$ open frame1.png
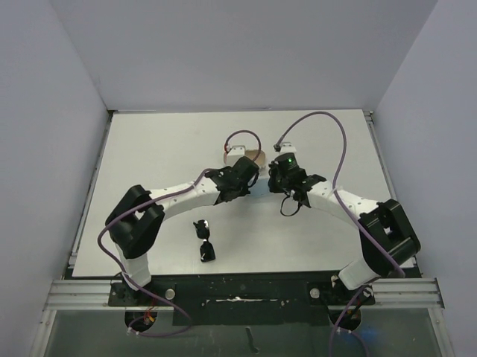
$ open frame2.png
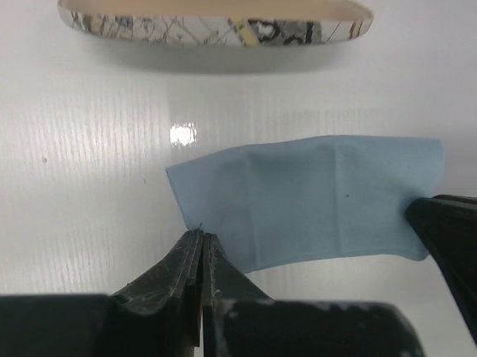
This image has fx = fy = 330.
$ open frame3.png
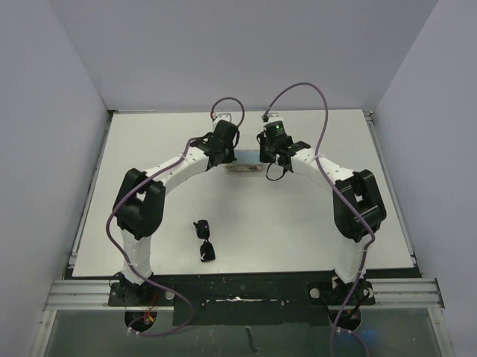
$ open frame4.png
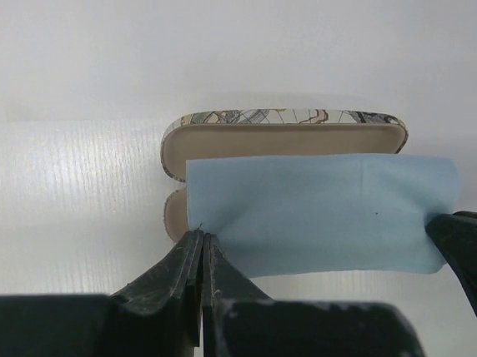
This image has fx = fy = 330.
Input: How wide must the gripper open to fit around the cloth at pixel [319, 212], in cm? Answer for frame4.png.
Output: 5.7
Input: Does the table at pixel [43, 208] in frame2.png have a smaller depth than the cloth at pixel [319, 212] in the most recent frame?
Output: nope
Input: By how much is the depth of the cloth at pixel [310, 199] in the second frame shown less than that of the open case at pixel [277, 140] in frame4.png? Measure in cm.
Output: 3.8
